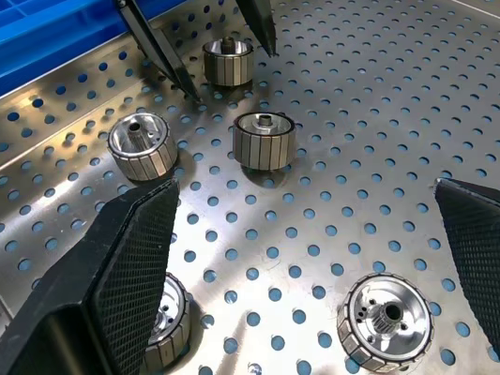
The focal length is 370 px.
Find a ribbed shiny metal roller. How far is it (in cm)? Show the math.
Pixel: (141, 142)
Endpoints: (116, 160), (169, 133)
Apparent span = sqrt((169 - 116)^2 + (160 - 133)^2) = 59 px
True span ≈ 3.2 cm
Distance = focal length * true span / apparent span = 370 * 3.2 / 59 = 20.1 cm
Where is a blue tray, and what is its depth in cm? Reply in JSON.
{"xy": [35, 23], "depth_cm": 21.2}
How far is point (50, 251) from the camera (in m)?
0.187
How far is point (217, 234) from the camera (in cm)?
19.5
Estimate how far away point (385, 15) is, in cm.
31.6
